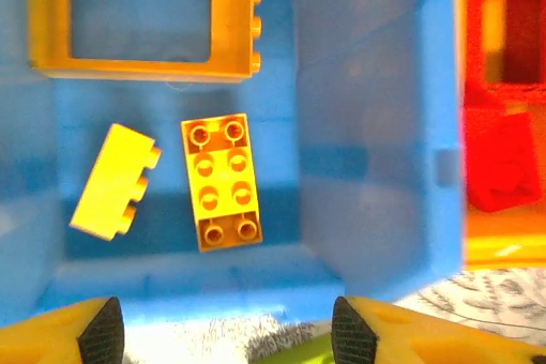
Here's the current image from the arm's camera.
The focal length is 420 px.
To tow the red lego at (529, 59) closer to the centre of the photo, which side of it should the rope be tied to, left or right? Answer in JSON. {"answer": "left"}
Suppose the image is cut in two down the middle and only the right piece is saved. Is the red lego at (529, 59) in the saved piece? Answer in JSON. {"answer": "yes"}
